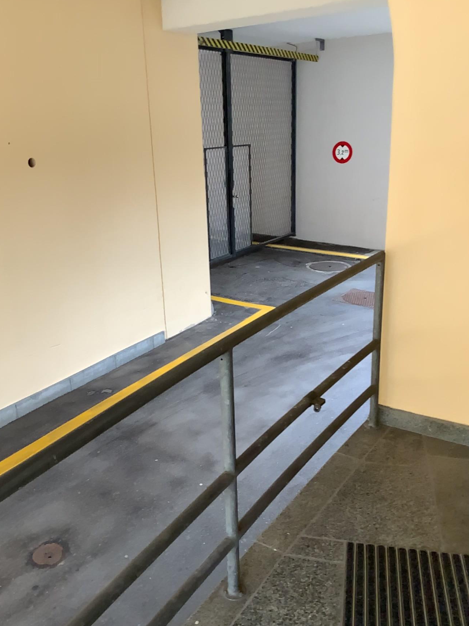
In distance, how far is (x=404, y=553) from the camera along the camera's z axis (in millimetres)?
2167

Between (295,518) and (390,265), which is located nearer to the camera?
(295,518)

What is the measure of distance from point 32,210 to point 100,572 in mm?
3045

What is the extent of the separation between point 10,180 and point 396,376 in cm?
352

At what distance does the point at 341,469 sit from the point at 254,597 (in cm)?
87

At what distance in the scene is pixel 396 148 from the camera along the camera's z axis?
105 inches

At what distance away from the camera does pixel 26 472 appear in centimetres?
116

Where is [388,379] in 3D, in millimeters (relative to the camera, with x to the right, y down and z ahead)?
(807, 349, 3034)

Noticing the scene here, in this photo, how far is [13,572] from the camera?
3.36 meters

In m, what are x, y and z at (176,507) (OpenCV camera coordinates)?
(-0.39, 1.28, 3.85)

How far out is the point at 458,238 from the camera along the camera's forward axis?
2625 mm

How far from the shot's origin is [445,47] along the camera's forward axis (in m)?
2.44

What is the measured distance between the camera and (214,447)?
15.1 feet

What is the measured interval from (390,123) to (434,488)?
5.42 ft

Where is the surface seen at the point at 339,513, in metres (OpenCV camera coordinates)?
(0.43, 0.83, 2.41)

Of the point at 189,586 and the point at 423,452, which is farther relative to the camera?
the point at 423,452

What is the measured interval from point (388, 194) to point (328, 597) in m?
1.76

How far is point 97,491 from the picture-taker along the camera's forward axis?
407cm

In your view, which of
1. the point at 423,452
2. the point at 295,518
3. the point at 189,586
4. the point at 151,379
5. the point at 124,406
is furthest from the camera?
the point at 423,452

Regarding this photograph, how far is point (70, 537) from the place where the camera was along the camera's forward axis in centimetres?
363

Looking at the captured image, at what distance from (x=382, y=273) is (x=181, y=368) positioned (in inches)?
61.0

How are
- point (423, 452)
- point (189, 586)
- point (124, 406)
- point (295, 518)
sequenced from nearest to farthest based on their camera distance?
point (124, 406) → point (189, 586) → point (295, 518) → point (423, 452)
